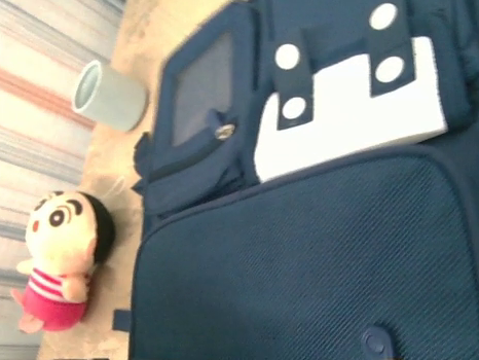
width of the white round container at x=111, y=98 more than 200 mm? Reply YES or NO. NO
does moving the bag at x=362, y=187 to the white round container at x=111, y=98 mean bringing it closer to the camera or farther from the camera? Farther
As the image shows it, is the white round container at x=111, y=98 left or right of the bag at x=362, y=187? Left
